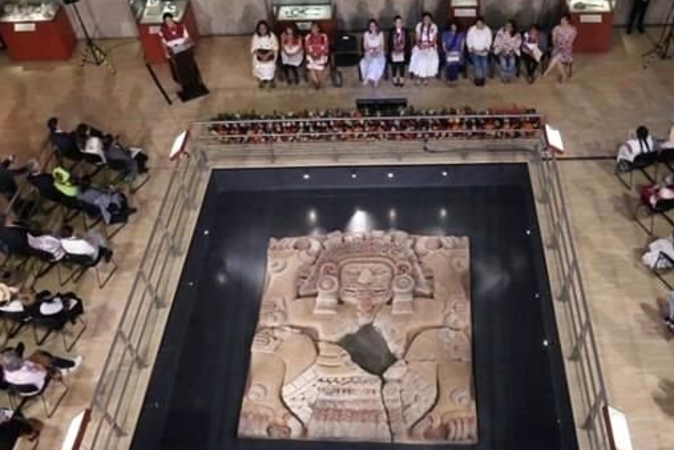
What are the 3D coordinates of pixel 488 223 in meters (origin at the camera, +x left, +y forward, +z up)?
(-2.21, 10.51, 0.02)

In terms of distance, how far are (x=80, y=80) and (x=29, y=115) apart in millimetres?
1175

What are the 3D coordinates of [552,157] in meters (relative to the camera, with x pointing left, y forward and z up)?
(-3.07, 10.31, 0.94)

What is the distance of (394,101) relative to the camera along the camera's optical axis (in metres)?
11.9

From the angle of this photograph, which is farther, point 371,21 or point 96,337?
point 371,21

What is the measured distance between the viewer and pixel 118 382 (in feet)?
29.7

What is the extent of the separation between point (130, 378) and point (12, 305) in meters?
1.66

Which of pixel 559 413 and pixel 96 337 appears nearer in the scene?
pixel 559 413

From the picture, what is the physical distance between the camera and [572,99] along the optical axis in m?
12.5

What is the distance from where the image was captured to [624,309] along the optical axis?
916 cm

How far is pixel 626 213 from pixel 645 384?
117 inches

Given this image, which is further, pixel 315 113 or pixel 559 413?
pixel 315 113

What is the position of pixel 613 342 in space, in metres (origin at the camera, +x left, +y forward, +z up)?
(-3.47, 8.82, -1.47)

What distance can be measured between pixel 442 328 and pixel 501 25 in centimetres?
693

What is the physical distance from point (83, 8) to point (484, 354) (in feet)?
33.4

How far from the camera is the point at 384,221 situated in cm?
1069

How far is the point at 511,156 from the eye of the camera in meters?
11.4

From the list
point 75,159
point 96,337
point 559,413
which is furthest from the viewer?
point 75,159

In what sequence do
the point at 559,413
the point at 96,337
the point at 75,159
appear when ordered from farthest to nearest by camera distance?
the point at 75,159 → the point at 96,337 → the point at 559,413

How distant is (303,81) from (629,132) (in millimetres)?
5692

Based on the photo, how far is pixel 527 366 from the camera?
8633 mm

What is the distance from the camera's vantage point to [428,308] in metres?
9.35

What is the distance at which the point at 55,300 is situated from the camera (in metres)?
9.29
